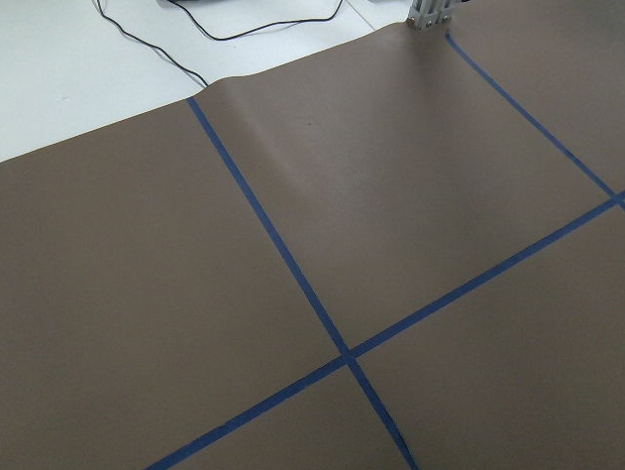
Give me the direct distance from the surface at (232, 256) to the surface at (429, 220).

The real-world distance between the surface at (232, 256) and the surface at (429, 220) is approximately 23.2 centimeters.

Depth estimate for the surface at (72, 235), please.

The z-distance from the camera to the surface at (72, 235) is 50.5 centimeters.

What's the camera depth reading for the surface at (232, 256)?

The z-distance from the camera to the surface at (232, 256) is 50.4 centimeters.

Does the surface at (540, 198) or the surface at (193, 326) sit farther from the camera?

Of the surface at (540, 198) and the surface at (193, 326), the one sitting further away is the surface at (540, 198).

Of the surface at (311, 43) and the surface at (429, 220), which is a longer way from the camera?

Given the surface at (311, 43) and the surface at (429, 220), the farther one from the lens is the surface at (311, 43).

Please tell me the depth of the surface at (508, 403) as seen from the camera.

Looking through the camera, the surface at (508, 403) is about 44.2 centimeters away.

